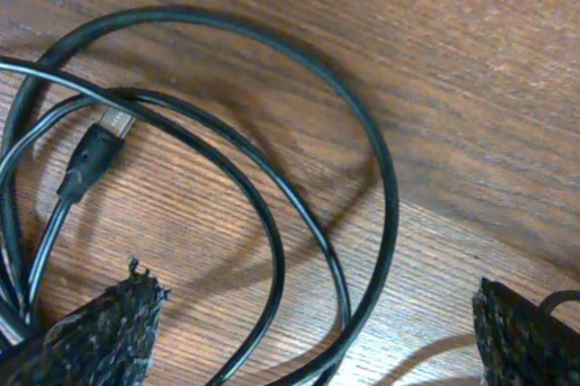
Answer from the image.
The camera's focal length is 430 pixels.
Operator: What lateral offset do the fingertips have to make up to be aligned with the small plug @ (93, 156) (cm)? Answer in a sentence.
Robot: For the fingers to line up with the small plug @ (93, 156), the hand should shift 6.3 centimeters left.
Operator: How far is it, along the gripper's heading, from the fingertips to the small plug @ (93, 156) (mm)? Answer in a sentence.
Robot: The gripper's remaining advance to be level with the small plug @ (93, 156) is 32 millimeters.
